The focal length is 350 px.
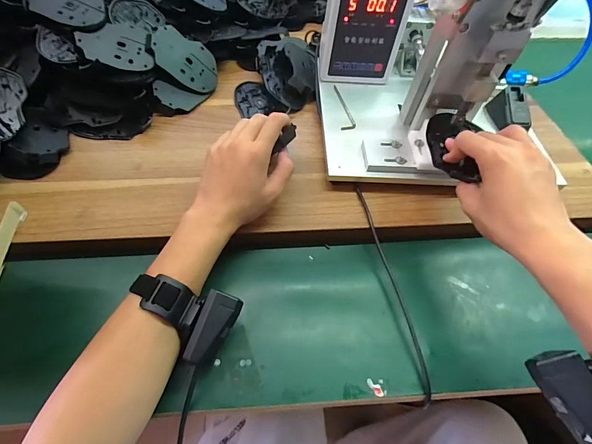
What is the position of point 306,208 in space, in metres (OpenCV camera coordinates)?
(0.012, -0.017, 0.441)

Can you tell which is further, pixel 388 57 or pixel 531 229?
pixel 388 57

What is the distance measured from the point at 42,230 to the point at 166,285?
0.634 feet

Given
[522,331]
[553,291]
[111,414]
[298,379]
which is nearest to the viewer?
[111,414]

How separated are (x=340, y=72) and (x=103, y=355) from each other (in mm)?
502

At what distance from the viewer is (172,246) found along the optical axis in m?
0.34

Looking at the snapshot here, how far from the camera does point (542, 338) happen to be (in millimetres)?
403

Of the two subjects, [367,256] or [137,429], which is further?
[367,256]

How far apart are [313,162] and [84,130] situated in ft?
1.11

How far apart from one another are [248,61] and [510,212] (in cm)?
49.1

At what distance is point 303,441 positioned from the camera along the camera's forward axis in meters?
0.47

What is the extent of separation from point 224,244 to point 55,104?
0.36 metres

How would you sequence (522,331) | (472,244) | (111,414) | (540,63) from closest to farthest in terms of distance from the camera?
(111,414)
(522,331)
(472,244)
(540,63)

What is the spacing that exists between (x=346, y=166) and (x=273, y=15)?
40.6 centimetres

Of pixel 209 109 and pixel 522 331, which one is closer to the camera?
pixel 522 331

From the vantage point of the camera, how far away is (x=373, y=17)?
1.618 ft

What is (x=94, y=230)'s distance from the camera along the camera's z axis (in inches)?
15.18

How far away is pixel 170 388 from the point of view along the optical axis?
1.053 feet

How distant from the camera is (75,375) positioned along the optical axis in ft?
0.92

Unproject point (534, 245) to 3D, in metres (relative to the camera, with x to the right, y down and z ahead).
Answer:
(0.201, 0.020, 0.312)

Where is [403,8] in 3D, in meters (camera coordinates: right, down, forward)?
(0.144, -0.290, 0.486)

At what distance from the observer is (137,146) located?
0.48m

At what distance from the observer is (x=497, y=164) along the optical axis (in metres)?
0.33
